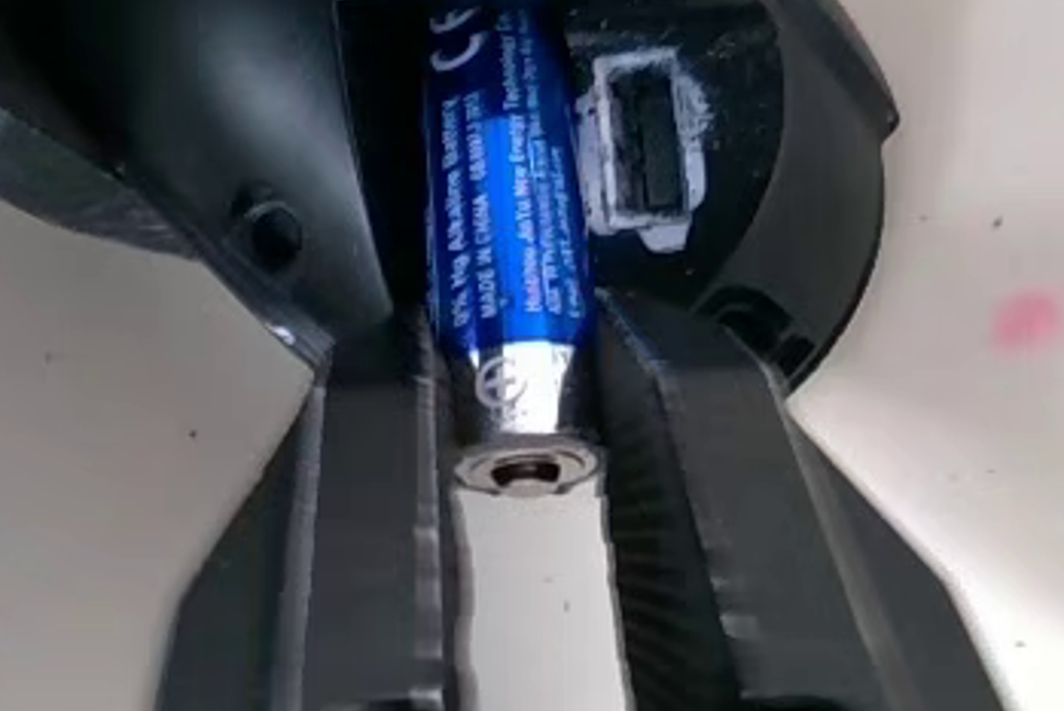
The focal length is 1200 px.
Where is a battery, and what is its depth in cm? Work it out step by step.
Location: (510, 303)
Edges: (427, 247), (583, 239)
Size in pixels = √((583 - 427)² + (247 - 239)²) = 156 px
Physical size ≈ 1.3 cm
Distance from the camera = focal length × physical size / size in pixels = 1200 × 1.3 / 156 = 10.0 cm
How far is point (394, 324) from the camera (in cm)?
9.8
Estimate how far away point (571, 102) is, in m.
0.109
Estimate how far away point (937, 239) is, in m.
0.116
